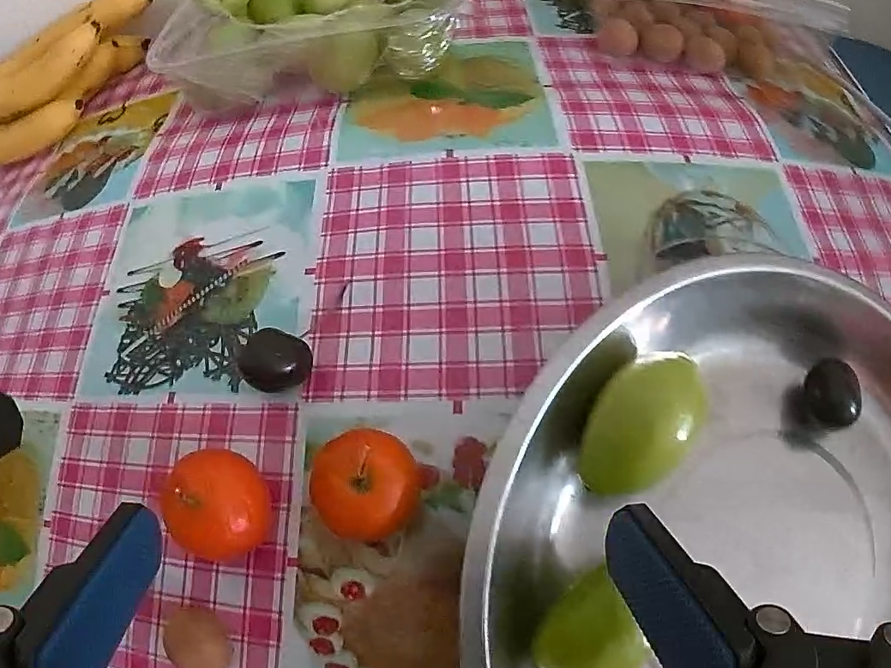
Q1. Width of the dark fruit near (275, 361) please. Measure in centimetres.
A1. The dark fruit near (275, 361) is approximately 2.9 cm in width.

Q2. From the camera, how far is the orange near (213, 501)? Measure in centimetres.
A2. The depth of the orange near (213, 501) is 16.5 cm.

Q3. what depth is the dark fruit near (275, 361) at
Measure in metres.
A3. The dark fruit near (275, 361) lies at roughly 0.199 m from the camera.

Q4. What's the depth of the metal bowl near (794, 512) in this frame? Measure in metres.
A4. The metal bowl near (794, 512) appears at a camera distance of 0.151 m.

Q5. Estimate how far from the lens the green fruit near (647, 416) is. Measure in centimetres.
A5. The z-distance from the camera to the green fruit near (647, 416) is 14.9 cm.

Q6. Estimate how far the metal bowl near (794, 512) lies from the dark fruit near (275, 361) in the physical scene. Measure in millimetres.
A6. The 3D distance between the dark fruit near (275, 361) and the metal bowl near (794, 512) comes to 215 mm.

